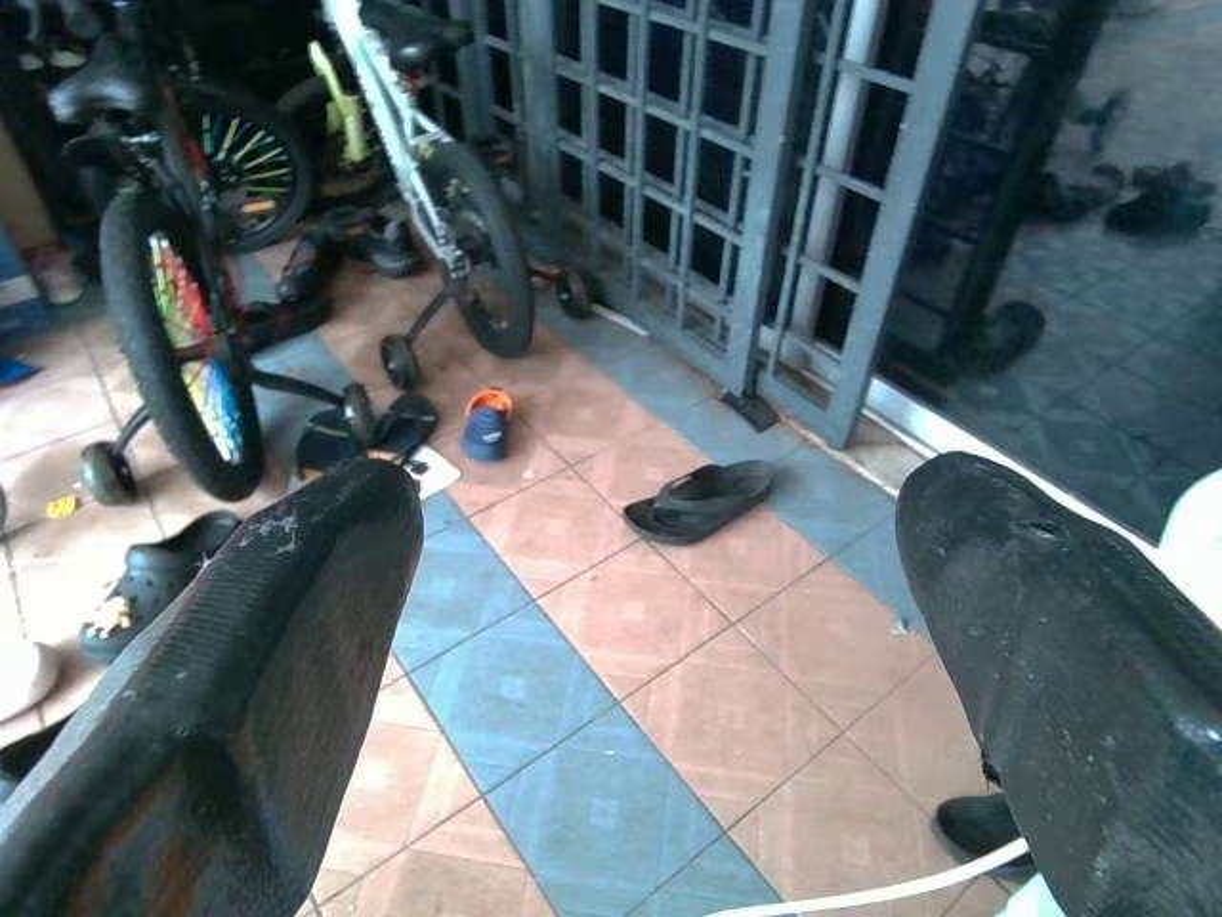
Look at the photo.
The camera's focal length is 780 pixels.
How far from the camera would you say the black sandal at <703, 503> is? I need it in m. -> 1.184
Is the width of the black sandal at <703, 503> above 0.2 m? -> no
